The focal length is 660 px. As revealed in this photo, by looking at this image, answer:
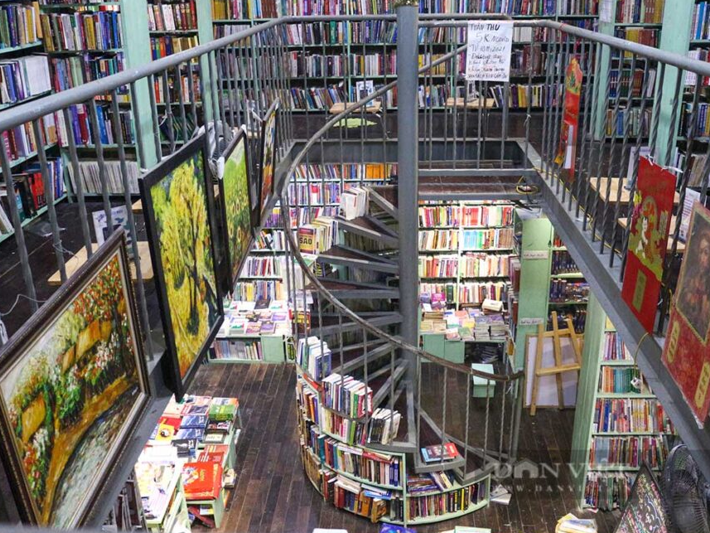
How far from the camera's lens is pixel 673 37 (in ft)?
16.4

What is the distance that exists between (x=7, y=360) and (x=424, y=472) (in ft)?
15.0

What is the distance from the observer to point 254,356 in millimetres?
7962

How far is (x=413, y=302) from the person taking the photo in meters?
5.27

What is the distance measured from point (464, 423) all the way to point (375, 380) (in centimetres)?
147

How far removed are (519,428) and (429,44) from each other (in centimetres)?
373

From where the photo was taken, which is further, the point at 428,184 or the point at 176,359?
the point at 428,184

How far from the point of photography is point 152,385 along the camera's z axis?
2262 mm

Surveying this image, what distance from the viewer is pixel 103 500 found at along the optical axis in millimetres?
1953

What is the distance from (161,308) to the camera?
2.13 m

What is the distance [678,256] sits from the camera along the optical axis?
3.34m

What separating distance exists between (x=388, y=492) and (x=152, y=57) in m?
4.61

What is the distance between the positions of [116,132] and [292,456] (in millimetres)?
4959

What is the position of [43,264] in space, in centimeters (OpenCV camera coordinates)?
(-204, -2, 437)

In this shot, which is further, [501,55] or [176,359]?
[501,55]

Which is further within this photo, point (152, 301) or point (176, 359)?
point (152, 301)

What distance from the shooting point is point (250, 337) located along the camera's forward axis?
309 inches

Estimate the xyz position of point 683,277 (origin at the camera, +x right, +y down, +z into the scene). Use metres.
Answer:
(1.10, 0.04, 2.17)

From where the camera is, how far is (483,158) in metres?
6.00

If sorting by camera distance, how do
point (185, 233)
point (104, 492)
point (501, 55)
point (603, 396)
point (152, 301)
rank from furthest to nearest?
point (603, 396)
point (501, 55)
point (152, 301)
point (185, 233)
point (104, 492)

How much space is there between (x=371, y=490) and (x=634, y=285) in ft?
11.7

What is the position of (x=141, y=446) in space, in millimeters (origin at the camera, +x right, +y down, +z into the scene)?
(-712, 600, 2216)

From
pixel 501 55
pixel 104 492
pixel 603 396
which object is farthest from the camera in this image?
pixel 603 396
